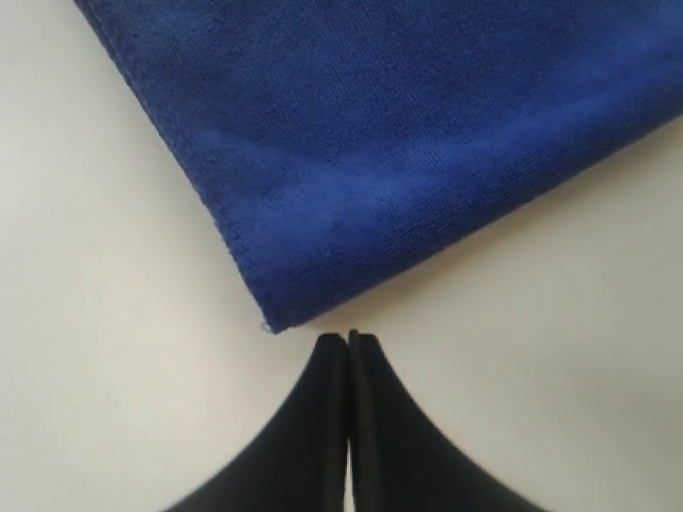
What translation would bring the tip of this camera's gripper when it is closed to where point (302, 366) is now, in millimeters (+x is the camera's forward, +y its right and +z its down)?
(45, -13, 10)

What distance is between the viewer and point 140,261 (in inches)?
6.54

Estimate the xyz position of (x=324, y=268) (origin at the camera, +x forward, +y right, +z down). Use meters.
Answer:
(0.149, -0.004, 0.010)

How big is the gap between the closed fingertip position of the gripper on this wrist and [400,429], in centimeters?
4.2

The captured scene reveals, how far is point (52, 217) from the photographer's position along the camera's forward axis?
0.549 ft

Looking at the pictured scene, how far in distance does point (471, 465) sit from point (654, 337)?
0.123 meters

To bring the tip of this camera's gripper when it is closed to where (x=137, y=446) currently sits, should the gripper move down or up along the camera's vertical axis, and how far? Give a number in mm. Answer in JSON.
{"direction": "down", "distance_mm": 34}

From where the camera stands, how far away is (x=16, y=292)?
0.166 metres

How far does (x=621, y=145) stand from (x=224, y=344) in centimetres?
13.8

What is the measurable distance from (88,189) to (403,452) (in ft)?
0.450

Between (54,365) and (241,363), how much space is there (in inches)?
2.28

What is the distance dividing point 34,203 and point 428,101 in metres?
0.129

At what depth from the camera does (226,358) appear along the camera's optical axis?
0.164 m

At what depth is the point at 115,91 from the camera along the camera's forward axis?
16.9 centimetres

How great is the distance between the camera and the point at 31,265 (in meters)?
0.167

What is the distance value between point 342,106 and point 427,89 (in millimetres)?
28

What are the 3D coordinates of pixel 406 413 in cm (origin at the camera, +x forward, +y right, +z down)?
(8.3, 1.0, 2.8)

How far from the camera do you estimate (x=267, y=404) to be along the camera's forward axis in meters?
0.164

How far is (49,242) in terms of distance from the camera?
16.7cm

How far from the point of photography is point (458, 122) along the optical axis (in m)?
0.167

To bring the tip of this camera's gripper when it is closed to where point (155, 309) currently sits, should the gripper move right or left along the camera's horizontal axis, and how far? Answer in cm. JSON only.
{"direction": "left", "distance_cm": 5.9}

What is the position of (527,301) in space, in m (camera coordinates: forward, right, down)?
(0.164, 0.058, 0.021)
